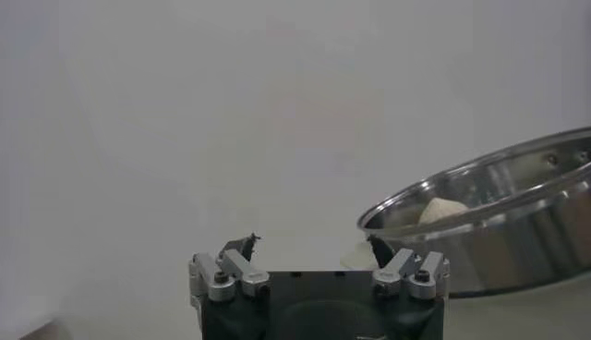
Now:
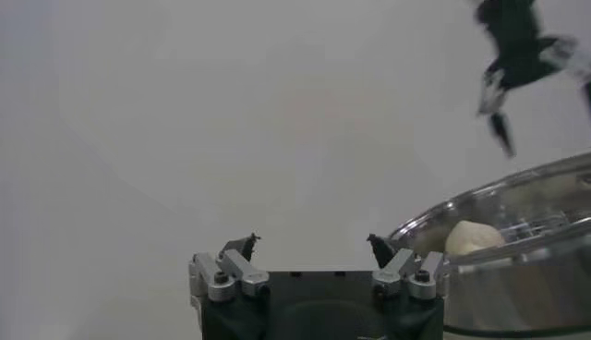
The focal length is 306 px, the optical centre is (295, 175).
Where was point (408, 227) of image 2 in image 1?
[385, 205]
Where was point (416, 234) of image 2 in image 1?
[392, 211]
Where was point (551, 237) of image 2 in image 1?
[507, 204]
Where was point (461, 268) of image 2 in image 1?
[427, 235]
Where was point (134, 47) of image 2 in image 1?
[113, 21]
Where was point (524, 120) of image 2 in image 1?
[500, 107]
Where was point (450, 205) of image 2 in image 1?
[425, 184]
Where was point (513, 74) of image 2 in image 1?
moved
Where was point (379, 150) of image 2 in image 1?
[360, 132]
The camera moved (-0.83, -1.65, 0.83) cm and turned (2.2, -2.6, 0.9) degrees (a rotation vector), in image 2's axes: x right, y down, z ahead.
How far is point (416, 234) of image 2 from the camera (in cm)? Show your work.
Match in image 1: (392, 211)
Lens distortion: small
Corrected for the turn = (392, 211) rotated by (-2.2, 2.6, -0.9) degrees = (409, 222)
Parallax in y = 222 - 234 = -12 px
Pixels from centre = 222 - 175 = 47 px
Depth = (focal length * move down - pixels from centre * move ahead) / parallax = (306 * (-1.65) - 47 * 0.83) / (-12) = (-504.9 - 39.01) / (-12) = -543.91 / (-12) = 45.3 cm
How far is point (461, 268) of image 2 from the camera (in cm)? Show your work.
Match in image 1: (427, 235)
Lens distortion: small
Corrected for the turn = (427, 235) rotated by (-2.2, 2.6, -0.9) degrees = (446, 246)
Parallax in y = 246 - 268 = -22 px
Pixels from centre = 246 - 175 = 71 px
Depth = (focal length * move down - pixels from centre * move ahead) / parallax = (306 * (-1.65) - 71 * 0.83) / (-22) = (-504.9 - 58.93) / (-22) = -563.83 / (-22) = 25.6 cm
